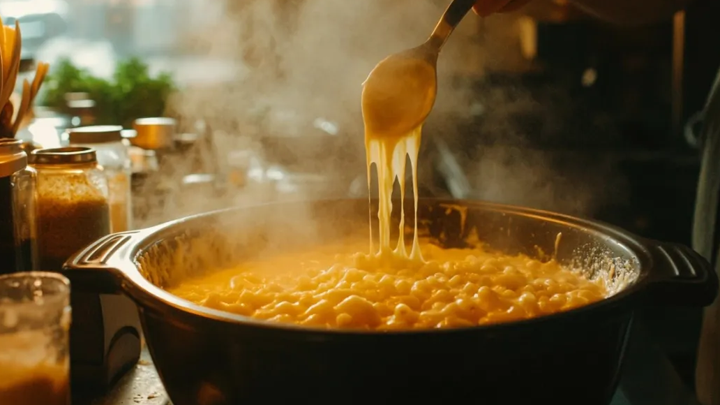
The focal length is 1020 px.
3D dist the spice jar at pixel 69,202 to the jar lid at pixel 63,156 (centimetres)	4
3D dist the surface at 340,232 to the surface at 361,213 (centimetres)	4
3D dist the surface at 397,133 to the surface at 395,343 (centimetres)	36
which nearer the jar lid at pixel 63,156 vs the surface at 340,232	jar lid at pixel 63,156
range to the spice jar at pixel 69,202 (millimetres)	887
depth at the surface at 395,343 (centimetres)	64
